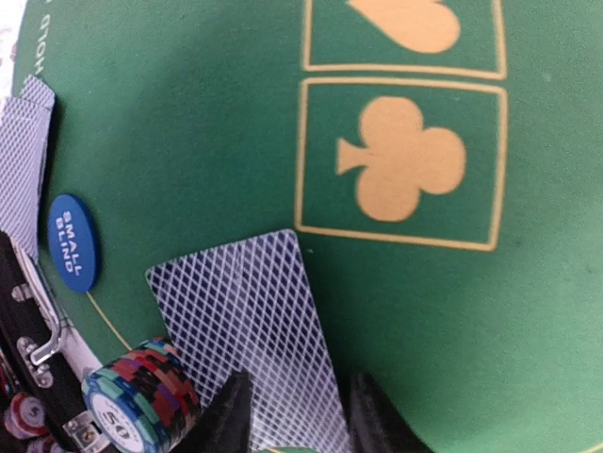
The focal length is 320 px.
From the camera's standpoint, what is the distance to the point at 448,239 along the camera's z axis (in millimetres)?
78

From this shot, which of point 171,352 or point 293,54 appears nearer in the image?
point 293,54

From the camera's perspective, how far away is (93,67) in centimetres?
11.1

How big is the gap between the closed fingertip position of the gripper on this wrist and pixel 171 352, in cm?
5.1

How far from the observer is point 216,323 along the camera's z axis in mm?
99

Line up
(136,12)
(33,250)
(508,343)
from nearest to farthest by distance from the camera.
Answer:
(508,343), (136,12), (33,250)

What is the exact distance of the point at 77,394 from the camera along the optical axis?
156mm

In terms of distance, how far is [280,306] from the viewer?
9.4 centimetres

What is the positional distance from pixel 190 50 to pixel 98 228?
85mm

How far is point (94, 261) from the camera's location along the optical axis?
123mm

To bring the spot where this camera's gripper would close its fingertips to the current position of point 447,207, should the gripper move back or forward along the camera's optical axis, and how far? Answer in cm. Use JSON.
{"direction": "back", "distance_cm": 1.7}

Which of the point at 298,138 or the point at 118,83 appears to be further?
the point at 118,83

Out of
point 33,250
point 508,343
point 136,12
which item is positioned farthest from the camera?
point 33,250

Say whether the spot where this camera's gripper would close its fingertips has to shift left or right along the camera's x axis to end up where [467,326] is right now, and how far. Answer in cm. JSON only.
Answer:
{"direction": "right", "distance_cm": 4.7}

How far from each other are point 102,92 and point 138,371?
0.364ft

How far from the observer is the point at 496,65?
66 millimetres

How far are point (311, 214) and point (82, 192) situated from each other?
0.108 meters

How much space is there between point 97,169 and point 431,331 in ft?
0.457

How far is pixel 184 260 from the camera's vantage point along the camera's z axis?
0.100 metres

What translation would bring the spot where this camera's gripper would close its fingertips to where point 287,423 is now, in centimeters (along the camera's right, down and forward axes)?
(-0.4, 1.9, 0.4)

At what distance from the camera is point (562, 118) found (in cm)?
6.2

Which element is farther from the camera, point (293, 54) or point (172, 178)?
point (172, 178)

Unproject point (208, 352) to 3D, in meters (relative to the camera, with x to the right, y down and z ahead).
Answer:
(-0.031, 0.044, 0.100)

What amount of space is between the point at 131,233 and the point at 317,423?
99 millimetres

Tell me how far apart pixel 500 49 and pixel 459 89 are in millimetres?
17

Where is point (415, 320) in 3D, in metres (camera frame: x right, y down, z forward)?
(0.033, 0.028, 0.084)

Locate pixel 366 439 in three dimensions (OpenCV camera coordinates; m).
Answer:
(0.018, 0.058, 0.072)
